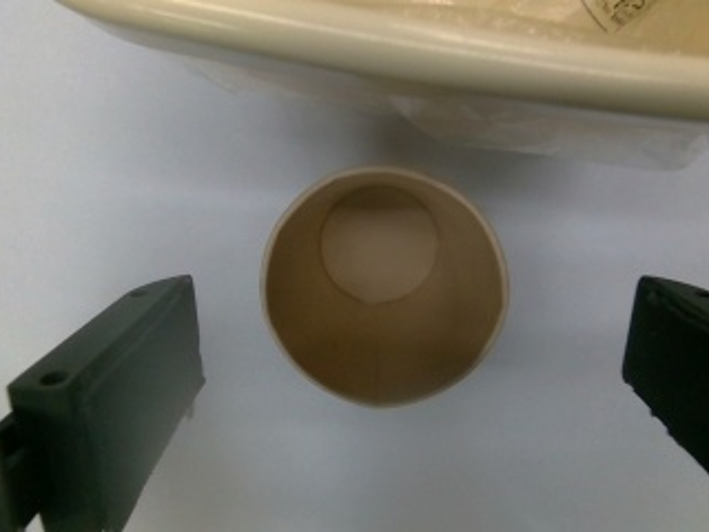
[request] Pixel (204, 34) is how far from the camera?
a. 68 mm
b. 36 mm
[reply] a. 68 mm
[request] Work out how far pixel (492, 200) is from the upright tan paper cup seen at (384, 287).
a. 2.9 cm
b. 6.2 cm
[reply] b. 6.2 cm
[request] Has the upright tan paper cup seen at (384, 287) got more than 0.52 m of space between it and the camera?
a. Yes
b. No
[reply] b. No
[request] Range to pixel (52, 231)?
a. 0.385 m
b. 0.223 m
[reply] b. 0.223 m
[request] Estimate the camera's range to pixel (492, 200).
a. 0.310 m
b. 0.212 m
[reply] b. 0.212 m
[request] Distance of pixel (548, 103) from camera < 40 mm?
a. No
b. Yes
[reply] a. No
